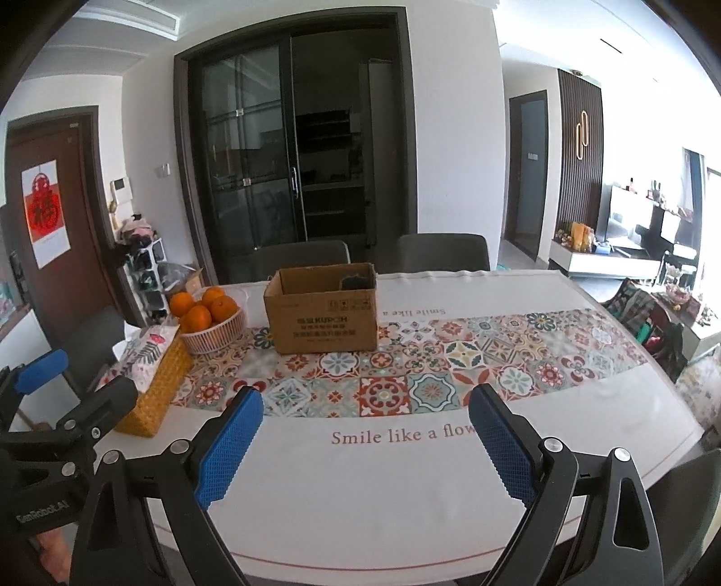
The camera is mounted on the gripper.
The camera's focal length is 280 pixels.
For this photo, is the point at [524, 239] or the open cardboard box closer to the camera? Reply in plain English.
Between the point at [524, 239] and the open cardboard box, the one closer to the camera is the open cardboard box.
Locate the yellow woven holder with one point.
[153, 377]
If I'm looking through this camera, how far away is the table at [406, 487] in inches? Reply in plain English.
The range from the camera to the table at [406, 487] is 13.5 inches.
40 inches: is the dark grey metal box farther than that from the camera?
The camera can't see the dark grey metal box from here.
